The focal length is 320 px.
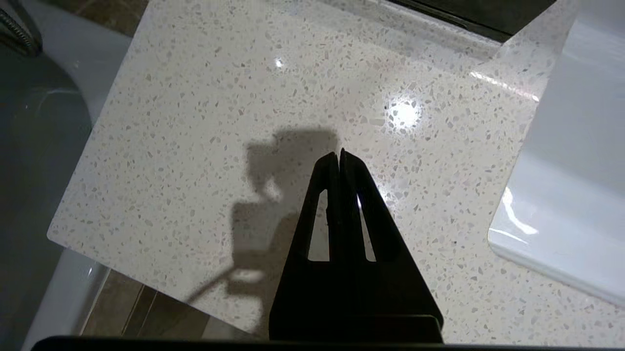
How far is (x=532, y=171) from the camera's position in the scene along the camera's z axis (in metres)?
0.24

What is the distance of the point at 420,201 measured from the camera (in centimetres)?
24.2

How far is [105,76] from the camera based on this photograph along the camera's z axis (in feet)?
1.66

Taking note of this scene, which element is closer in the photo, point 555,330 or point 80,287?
point 555,330

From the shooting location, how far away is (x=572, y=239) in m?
0.24

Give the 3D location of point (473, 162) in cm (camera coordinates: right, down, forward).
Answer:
(12.3, -1.3, 24.2)

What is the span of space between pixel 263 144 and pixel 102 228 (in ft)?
0.48

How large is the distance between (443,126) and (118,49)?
0.51 m

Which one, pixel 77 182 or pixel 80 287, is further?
pixel 80 287

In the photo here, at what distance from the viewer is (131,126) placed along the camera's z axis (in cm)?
25.4

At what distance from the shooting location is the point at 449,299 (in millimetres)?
237

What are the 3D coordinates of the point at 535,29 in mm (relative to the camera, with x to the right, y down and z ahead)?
(174, -117, 246)

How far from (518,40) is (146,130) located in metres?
0.30

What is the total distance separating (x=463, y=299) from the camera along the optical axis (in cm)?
23.7

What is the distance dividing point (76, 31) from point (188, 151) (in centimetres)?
44.4

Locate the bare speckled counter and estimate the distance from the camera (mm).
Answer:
(220, 146), 250 mm

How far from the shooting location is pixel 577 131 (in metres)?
0.25
